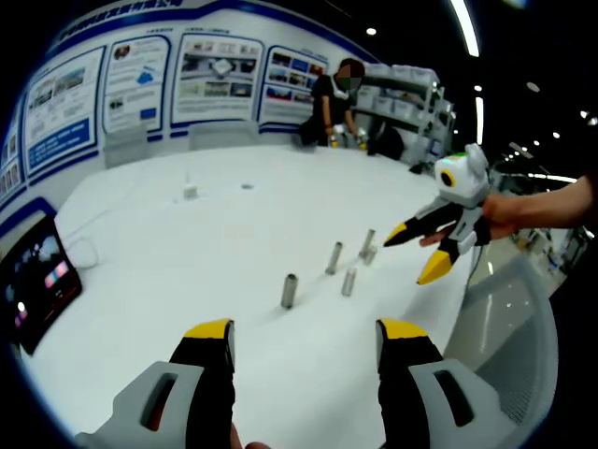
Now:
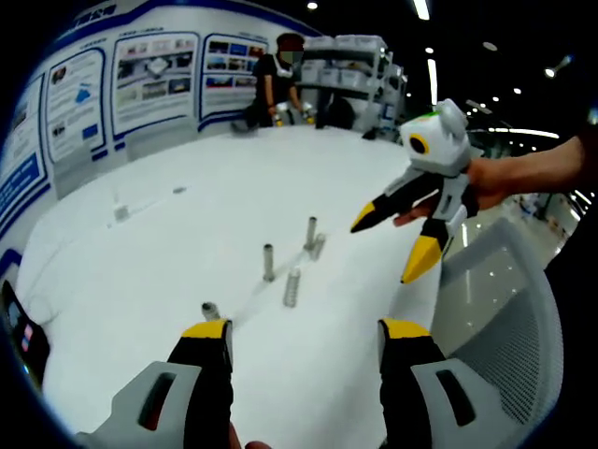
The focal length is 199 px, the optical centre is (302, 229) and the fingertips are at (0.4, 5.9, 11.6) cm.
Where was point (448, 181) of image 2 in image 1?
[466, 211]
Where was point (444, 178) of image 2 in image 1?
[463, 208]
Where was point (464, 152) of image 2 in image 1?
[483, 188]
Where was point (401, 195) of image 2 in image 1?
[428, 220]
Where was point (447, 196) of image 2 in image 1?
[462, 223]
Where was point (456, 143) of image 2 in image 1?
[476, 180]
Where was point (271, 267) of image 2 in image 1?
[337, 262]
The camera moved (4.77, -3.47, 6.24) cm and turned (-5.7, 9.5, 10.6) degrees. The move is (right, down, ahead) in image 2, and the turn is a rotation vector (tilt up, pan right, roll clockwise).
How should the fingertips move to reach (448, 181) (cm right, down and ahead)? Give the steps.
Match in image 1: (466, 211)
Lens distortion: too large to triangulate
Estimated depth ≈ 17.0 cm
Right of the camera ≈ 16.0 cm
Down from the camera ≈ -5.2 cm
From the fingertips = (right, down, depth) - fingertips = (16.0, -5.2, 17.0) - (0.4, 5.9, 11.6) = (15.6, -11.1, 5.4) cm
Between the fingers? no
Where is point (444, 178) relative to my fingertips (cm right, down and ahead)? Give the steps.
Match in image 1: (463, 208)
Lens distortion: too large to triangulate
Estimated depth ≈ 17.8 cm
Right of the camera ≈ 16.2 cm
Down from the camera ≈ -5.8 cm
From the fingertips = (right, down, depth) - fingertips = (16.2, -5.8, 17.8) - (0.4, 5.9, 11.6) = (15.8, -11.7, 6.2) cm
Between the fingers? no
